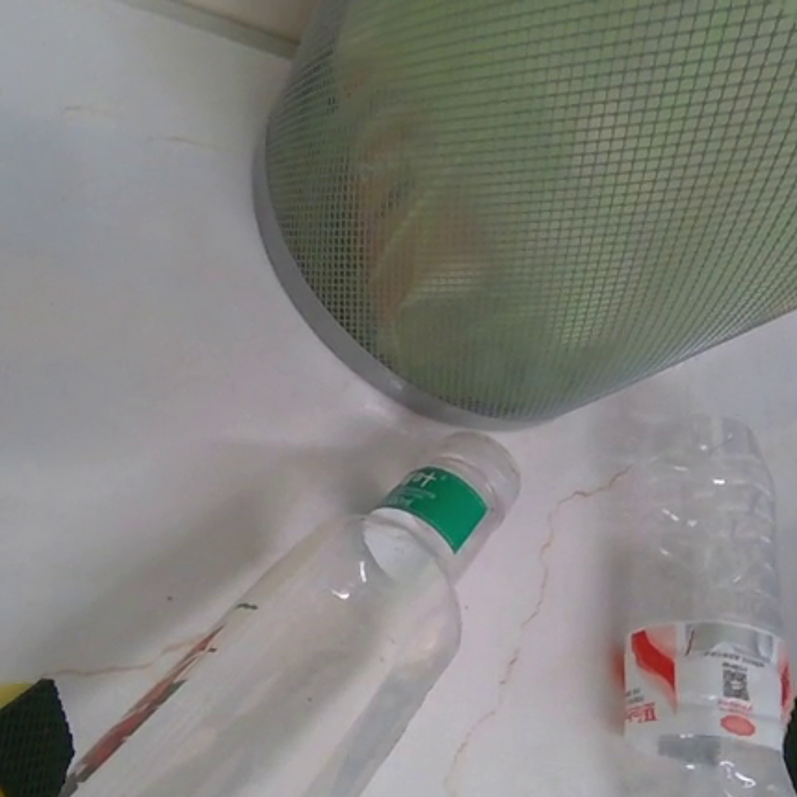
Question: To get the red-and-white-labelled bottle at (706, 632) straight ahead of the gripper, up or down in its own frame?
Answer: down

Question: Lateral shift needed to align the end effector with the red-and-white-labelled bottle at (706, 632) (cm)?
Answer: 12.0 centimeters to the right

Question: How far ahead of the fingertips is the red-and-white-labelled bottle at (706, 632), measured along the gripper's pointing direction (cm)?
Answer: 16.9 centimeters

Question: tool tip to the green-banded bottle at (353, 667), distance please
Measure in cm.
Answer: 12.0 centimeters

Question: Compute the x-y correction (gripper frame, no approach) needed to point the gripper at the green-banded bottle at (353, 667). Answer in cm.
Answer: 1.8 centimeters to the left, 7.6 centimeters down

